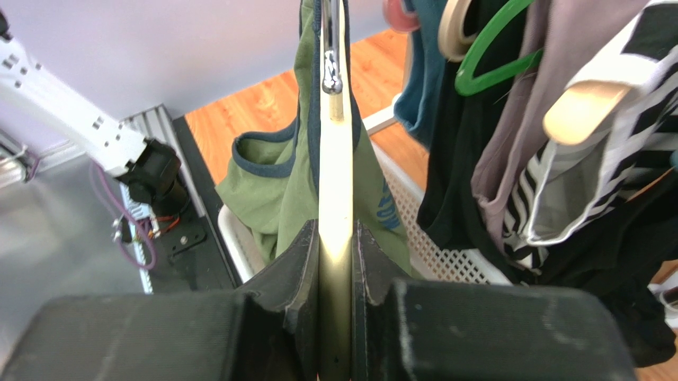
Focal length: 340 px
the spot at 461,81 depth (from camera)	0.23 meters
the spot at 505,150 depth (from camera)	0.32 meters
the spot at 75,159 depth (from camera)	0.73 meters
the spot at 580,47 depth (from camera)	0.23 meters
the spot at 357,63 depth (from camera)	0.84 meters
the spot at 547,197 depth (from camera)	0.27 meters
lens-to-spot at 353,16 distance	0.89 meters
